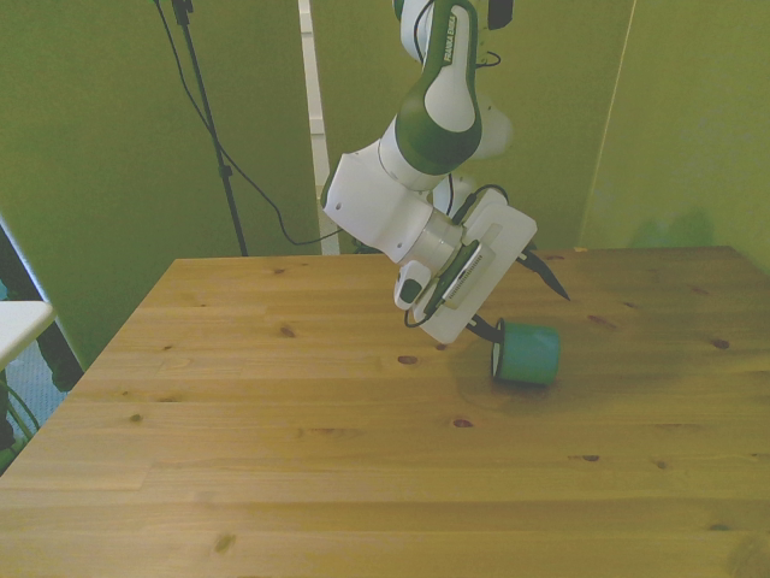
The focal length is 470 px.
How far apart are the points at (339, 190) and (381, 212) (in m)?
0.06
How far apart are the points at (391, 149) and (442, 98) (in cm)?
8.6
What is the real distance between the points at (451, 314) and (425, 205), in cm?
14.8
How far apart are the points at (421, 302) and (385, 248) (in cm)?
8.5
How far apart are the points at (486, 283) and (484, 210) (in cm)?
9.5
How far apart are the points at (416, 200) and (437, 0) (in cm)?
25.2
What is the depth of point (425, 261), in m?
0.58
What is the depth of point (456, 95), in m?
0.52
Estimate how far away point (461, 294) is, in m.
0.61
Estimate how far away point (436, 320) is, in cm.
62.5
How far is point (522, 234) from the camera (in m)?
0.59
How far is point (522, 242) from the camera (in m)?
0.59
